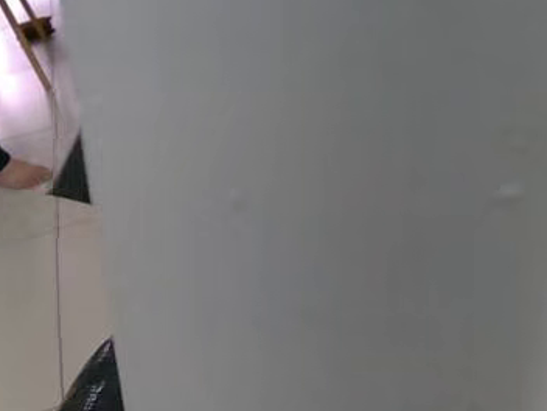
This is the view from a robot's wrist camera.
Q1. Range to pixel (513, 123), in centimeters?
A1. Pixel (513, 123) sits about 5.6 cm away.

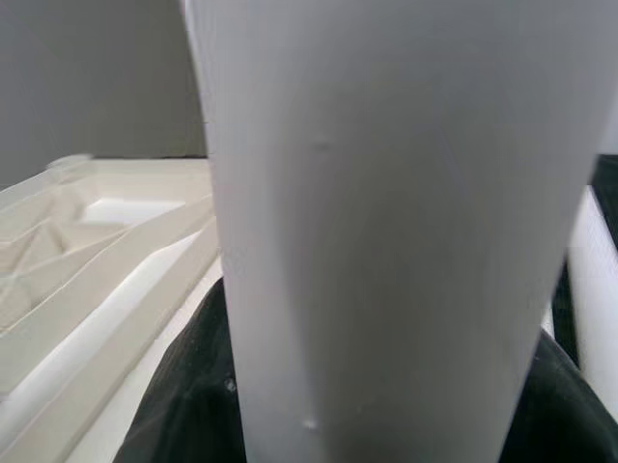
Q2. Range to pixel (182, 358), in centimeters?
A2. Pixel (182, 358) sits about 6.3 cm away.

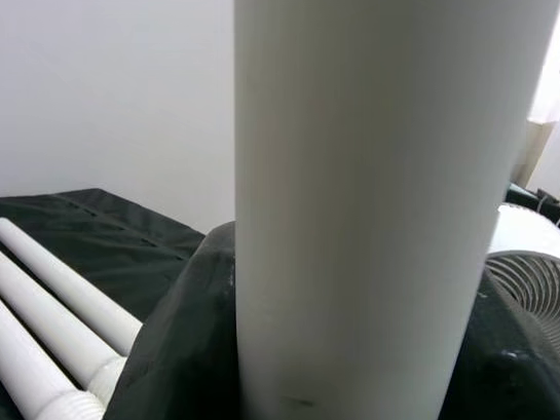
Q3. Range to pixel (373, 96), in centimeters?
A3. Pixel (373, 96) sits about 4.6 cm away.

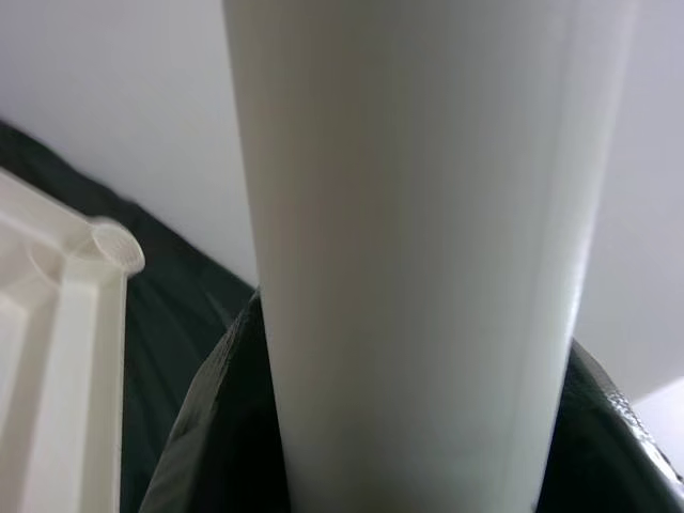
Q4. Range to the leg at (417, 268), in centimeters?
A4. The leg at (417, 268) sits about 5.1 cm away.

